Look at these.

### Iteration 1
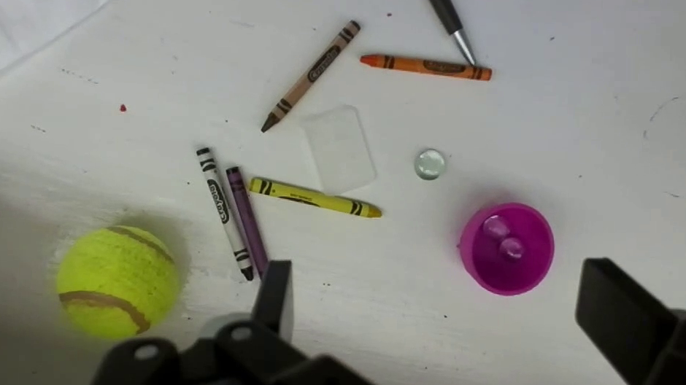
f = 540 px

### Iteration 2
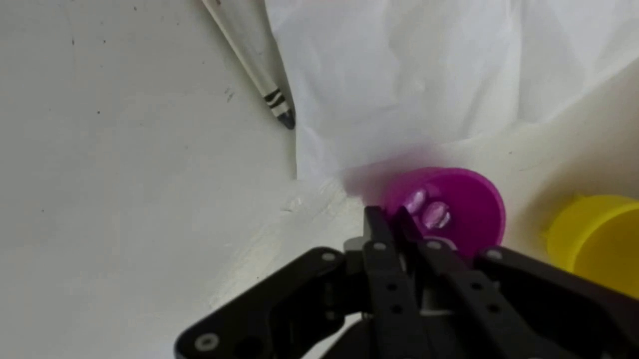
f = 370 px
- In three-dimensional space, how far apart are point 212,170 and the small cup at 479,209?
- ~0.136 m
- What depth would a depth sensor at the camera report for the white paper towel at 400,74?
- ~0.172 m
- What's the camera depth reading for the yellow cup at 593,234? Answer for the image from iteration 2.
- ~0.195 m
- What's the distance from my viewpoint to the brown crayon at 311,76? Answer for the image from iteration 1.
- ~0.344 m
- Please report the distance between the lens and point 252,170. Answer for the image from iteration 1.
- ~0.347 m
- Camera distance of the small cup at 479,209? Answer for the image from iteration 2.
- ~0.184 m
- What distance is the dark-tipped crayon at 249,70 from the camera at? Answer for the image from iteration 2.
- ~0.169 m
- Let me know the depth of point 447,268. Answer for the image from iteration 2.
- ~0.109 m
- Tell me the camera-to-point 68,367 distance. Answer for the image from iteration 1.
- ~0.334 m
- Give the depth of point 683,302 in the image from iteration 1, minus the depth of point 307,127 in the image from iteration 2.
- 0.226 m
